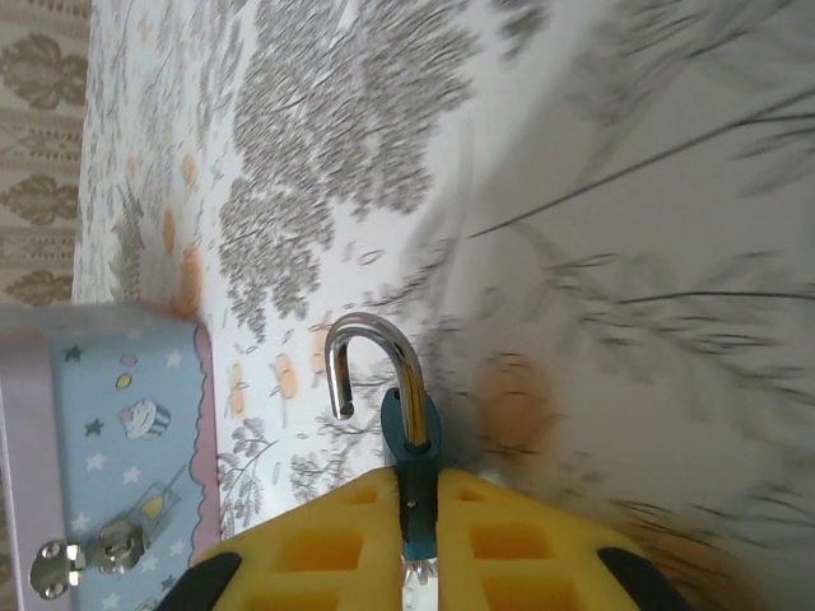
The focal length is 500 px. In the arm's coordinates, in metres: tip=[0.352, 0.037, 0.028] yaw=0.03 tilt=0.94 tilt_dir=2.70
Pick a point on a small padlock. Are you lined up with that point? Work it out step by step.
Small padlock: at (410, 428)
Going straight down, the gripper lands at: (474, 472)
Offset right in the picture ≈ -0.004 m
Offset up in the picture ≈ 0.012 m
Picture right, in the arm's axes = (cos(yaw), sin(yaw)) = (cos(0.03), sin(0.03)) = (1.000, 0.030)
Picture up, in the arm's axes = (-sin(yaw), cos(yaw)) = (-0.030, 1.000)
Move = offset right × picture right + offset up × picture up = -0.004 × (1.000, 0.030) + 0.012 × (-0.030, 1.000) = (-0.004, 0.012) m
Goal = tip + move = (0.352, 0.037) + (-0.004, 0.012) = (0.348, 0.049) m
Length of the move = √((-0.004)² + 0.012²) = 0.013 m
Lined up (within 0.02 m)? 0.013 < 0.02, so yes
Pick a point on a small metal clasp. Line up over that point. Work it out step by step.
Small metal clasp: at (77, 560)
Going straight down, the gripper lands at: (474, 472)
Offset right in the picture ≈ -0.155 m
Offset up in the picture ≈ -0.066 m
Picture right, in the arm's axes = (cos(yaw), sin(yaw)) = (cos(0.03), sin(0.03)) = (1.000, 0.030)
Picture up, in the arm's axes = (-sin(yaw), cos(yaw)) = (-0.030, 1.000)
Move = offset right × picture right + offset up × picture up = -0.155 × (1.000, 0.030) + (-0.066) × (-0.030, 1.000) = (-0.153, -0.071) m
Goal = tip + move = (0.352, 0.037) + (-0.153, -0.071) = (0.199, -0.034) m
Length of the move = √((-0.153)² + (-0.071)²) = 0.169 m
Already lined up (within 0.02 m)? 0.169 ≥ 0.02, so no
